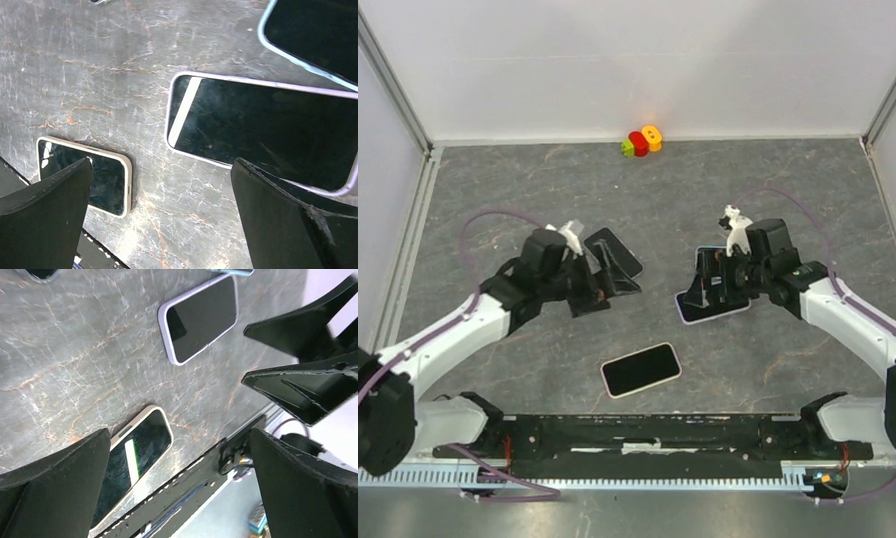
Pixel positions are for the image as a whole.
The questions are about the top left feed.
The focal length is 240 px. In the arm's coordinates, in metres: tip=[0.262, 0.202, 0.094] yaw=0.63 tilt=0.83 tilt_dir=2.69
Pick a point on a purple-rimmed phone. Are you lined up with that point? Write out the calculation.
Purple-rimmed phone: pixel (270, 126)
Going straight down, the gripper lands at: (201, 140)
Error right in the image ≈ 0.055 m
Error up in the image ≈ 0.017 m
Image right, in the arm's axes = (cos(yaw), sin(yaw)) = (cos(0.63), sin(0.63)) = (0.808, 0.589)
Image up, in the arm's axes = (-sin(yaw), cos(yaw)) = (-0.589, 0.808)
Move = error right · image right + error up · image up = 0.055 · (0.808, 0.589) + 0.017 · (-0.589, 0.808) = (0.034, 0.046) m
New position = tip + move = (0.262, 0.202) + (0.034, 0.046) = (0.296, 0.248) m
Distance to move = √(0.034² + 0.046²) = 0.057 m
Lined up (within 0.02 m)? 0.057 ≥ 0.02, so no
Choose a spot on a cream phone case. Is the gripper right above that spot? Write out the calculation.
Cream phone case: pixel (127, 188)
Going straight down, the gripper lands at: (201, 140)
Error right in the image ≈ -0.084 m
Error up in the image ≈ -0.061 m
Image right, in the arm's axes = (cos(yaw), sin(yaw)) = (cos(0.63), sin(0.63)) = (0.808, 0.589)
Image up, in the arm's axes = (-sin(yaw), cos(yaw)) = (-0.589, 0.808)
Move = error right · image right + error up · image up = -0.084 · (0.808, 0.589) + (-0.061) · (-0.589, 0.808) = (-0.032, -0.099) m
New position = tip + move = (0.262, 0.202) + (-0.032, -0.099) = (0.230, 0.103) m
Distance to move = √((-0.032)² + (-0.099)²) = 0.104 m
Lined up (within 0.02 m)? 0.104 ≥ 0.02, so no
